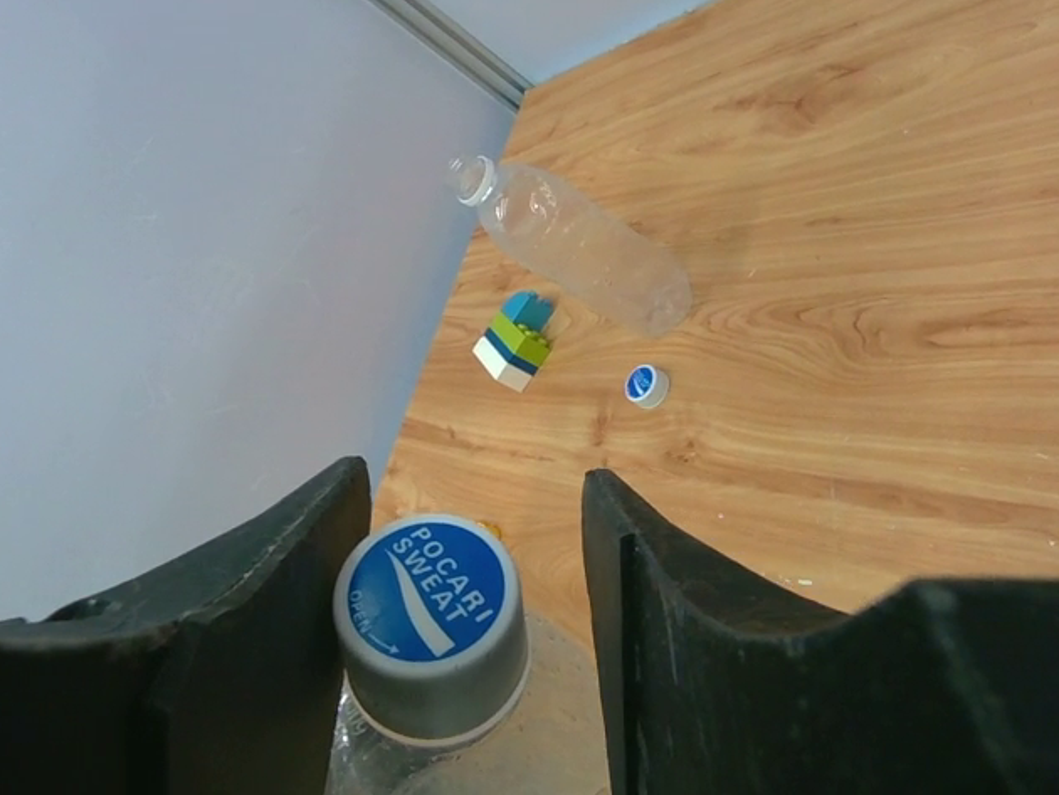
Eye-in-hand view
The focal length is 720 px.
**Question:** If every pixel's x is replaced by the image width minus x, which side of the white cap at (x=644, y=389) does the blue-and-white cap at (x=427, y=607) land on, left or right?
**Answer:** right

**Question:** A slot cut to match the width of the bottle at (x=547, y=224) is used for the blue-and-white cap at (x=427, y=607). Is the slot too narrow or too wide for it?
**Answer:** too wide

**Question:** Is the arm more likely to bump nearby things while moving the bottle at (x=547, y=224) than while moving the blue-and-white cap at (x=427, y=607)?
**Answer:** yes

**Question:** Which way would a fan aimed from the white cap at (x=644, y=389) at the blue-and-white cap at (x=427, y=607) push the air, right or left as seen by the camera?
**Answer:** left

